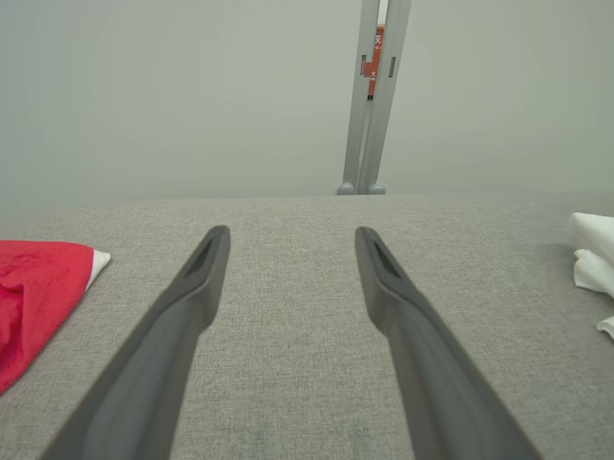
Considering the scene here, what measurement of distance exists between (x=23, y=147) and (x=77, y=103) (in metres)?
0.162

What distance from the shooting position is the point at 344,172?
2.270 feet

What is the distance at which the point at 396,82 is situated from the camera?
59.1 cm

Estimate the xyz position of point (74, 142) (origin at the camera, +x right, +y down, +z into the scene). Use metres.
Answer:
(-0.471, -0.179, 0.585)

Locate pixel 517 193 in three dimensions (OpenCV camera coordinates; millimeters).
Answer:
(279, -49, 428)

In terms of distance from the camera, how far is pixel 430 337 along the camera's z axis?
68mm

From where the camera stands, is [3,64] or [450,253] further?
[3,64]

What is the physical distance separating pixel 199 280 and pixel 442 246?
27.2cm

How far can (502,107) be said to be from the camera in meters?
0.640

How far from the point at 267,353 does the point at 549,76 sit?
74.9 centimetres

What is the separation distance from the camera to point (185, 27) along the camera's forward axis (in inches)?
19.86

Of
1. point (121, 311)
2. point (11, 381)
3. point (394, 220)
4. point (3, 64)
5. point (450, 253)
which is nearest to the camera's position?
point (11, 381)

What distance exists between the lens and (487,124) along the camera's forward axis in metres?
0.655

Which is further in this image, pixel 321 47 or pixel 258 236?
pixel 321 47

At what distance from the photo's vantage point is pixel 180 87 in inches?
21.89

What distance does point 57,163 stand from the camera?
1.982ft

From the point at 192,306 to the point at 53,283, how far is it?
0.217 metres

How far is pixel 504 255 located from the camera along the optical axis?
29.5cm

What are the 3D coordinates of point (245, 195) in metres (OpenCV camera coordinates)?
(-0.137, -0.081, 0.696)

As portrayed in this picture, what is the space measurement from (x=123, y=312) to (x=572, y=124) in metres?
0.880

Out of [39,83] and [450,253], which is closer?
[450,253]

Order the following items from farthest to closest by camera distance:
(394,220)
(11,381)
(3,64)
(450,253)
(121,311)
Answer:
1. (3,64)
2. (394,220)
3. (450,253)
4. (121,311)
5. (11,381)

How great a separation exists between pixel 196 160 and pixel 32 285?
1.548ft
